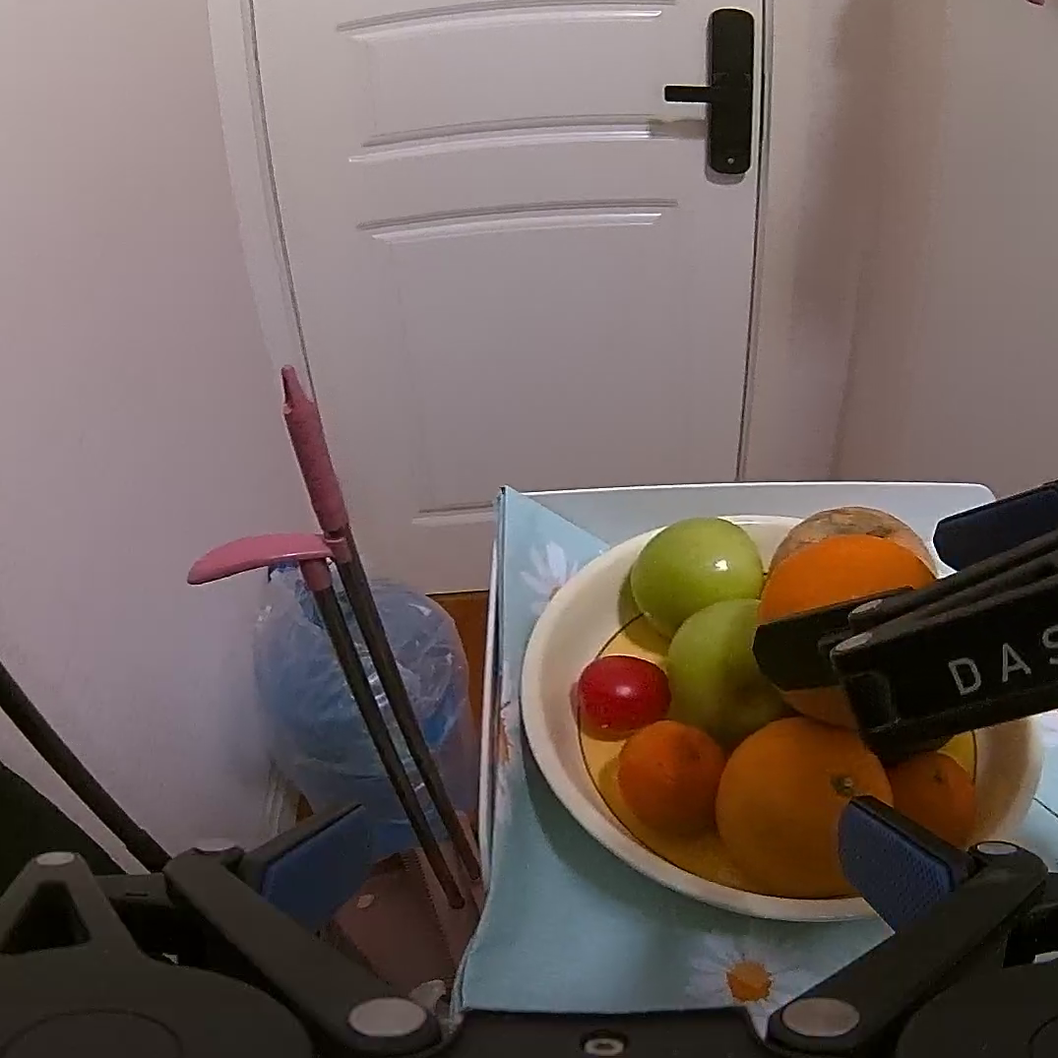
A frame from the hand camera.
(1) If paint floods the photo upward from the bottom, does the orange at (791, 777) stay clear of it longer than the green apple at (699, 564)?
Solution: no
(2) Printed on a clear overhead transparency and flipped over, which side of the orange at (791, 777) would the cherry tomato at (622, 693) show up on, right or left?
Solution: right
(3) If an object sitting exactly at the photo's centre swapped places with the green apple, which way would the green apple move, right or left?
Solution: left
(4) A vertical partition drawn in the image halfway between the orange at (791, 777) and the cherry tomato at (622, 693) splits the picture in two. Which part holds the cherry tomato at (622, 693): left or right?
Solution: left
(5) If someone looks at a mirrored copy of this photo, which side, left or right, should they search for the green apple?
Solution: left
